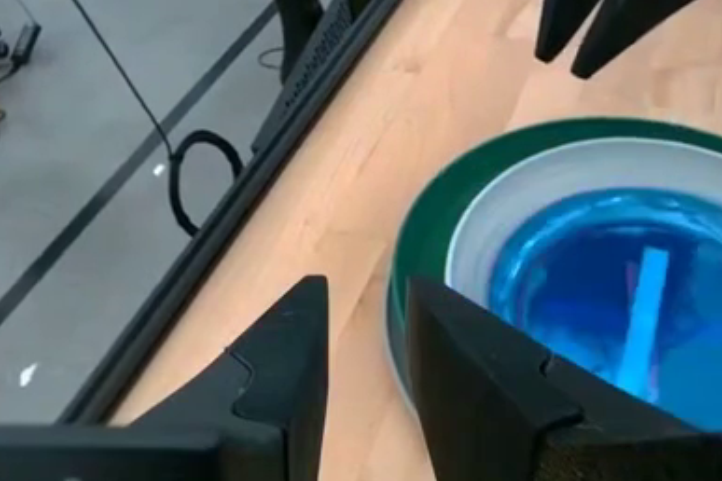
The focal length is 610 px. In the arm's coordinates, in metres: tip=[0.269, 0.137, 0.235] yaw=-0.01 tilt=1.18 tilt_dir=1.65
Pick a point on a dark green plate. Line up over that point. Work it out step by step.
Dark green plate: at (439, 209)
Where the gripper would land: below the picture
Gap right in the picture ≈ 0.031 m
Gap up in the picture ≈ 0.219 m
Picture right, in the arm's axes = (cos(yaw), sin(yaw)) = (cos(-0.01), sin(-0.01)) = (1.000, -0.010)
Picture up, in the arm's axes = (-sin(yaw), cos(yaw)) = (0.010, 1.000)
Move = gap right × picture right + gap up × picture up = 0.031 × (1.000, -0.010) + 0.219 × (0.010, 1.000) = (0.033, 0.219) m
New position = tip + move = (0.269, 0.137) + (0.033, 0.219) = (0.302, 0.356) m
Length of the move = √(0.033² + 0.219²) = 0.221 m
Lined up before the move (within 0.02 m)? 0.221 ≥ 0.02, so no
